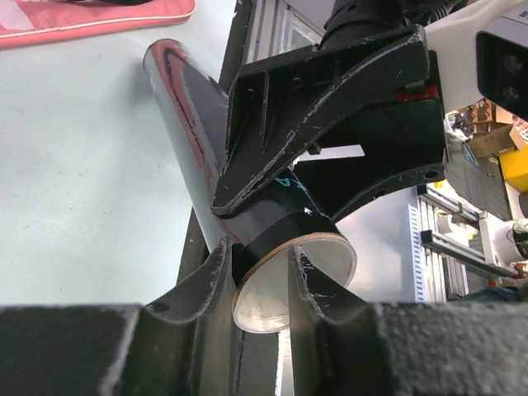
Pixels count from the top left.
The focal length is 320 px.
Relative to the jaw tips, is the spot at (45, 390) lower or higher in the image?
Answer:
Lower
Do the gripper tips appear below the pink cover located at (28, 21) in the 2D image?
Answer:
Yes
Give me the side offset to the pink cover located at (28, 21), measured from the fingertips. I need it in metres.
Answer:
Left 0.265 metres
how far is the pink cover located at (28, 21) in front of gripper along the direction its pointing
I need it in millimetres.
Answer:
305 millimetres
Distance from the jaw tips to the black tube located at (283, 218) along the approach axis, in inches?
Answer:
0.2 inches
